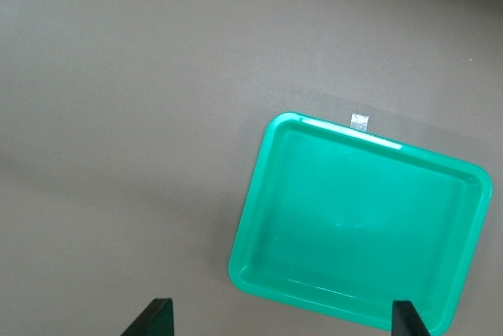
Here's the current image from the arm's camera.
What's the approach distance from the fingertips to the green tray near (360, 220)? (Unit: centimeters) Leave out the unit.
38.5
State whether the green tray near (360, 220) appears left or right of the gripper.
right
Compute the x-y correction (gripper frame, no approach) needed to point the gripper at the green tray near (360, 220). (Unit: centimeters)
8.8 right, then 5.0 down
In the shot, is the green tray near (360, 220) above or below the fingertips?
above
